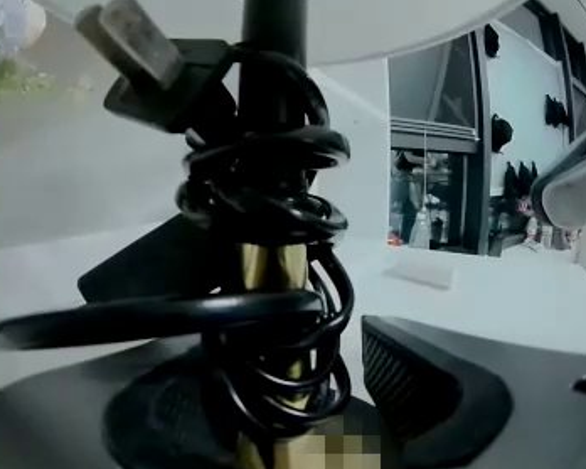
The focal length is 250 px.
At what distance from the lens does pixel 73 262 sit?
255 millimetres

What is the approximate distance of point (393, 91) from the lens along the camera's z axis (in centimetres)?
125.7

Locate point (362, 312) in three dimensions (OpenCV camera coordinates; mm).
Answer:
(74, 86, 268)

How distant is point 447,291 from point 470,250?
4.386 feet

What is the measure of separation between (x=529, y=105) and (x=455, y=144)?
1.097m

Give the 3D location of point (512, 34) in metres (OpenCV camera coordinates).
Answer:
(1.655, -1.416, 1.139)

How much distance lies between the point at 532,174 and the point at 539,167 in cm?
17.7

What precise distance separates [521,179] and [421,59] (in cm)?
112.0

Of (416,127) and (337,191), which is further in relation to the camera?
(416,127)

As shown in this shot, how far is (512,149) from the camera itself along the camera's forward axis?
1.339 meters

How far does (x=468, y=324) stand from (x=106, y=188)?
1.831ft

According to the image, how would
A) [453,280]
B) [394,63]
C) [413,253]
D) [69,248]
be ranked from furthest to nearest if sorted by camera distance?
[394,63]
[413,253]
[453,280]
[69,248]

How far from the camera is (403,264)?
1.192 ft

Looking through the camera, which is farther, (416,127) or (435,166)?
(435,166)

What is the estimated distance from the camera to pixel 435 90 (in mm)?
1301

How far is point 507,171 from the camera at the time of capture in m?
1.348

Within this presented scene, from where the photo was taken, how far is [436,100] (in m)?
1.312

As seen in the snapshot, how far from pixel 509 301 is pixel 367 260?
0.214 metres

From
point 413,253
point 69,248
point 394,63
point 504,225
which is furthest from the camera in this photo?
point 504,225

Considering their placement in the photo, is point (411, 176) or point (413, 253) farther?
point (411, 176)

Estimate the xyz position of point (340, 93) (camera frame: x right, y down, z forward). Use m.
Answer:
(0.056, -0.162, 0.261)

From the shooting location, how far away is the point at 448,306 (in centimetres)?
26.5

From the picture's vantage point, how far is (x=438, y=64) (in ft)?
3.997
